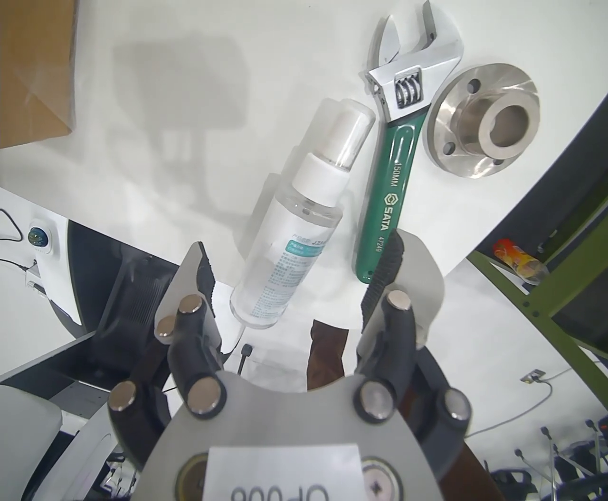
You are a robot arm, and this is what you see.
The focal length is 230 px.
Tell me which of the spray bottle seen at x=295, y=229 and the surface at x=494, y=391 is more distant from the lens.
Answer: The surface at x=494, y=391.
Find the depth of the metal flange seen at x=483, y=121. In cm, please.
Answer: 9.5 centimeters.
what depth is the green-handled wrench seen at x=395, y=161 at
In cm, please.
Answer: 12.0 centimeters.
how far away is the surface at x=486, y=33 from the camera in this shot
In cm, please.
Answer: 9.5 centimeters.
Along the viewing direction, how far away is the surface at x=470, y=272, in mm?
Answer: 901 millimeters.
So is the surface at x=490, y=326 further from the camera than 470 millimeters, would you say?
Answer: Yes.
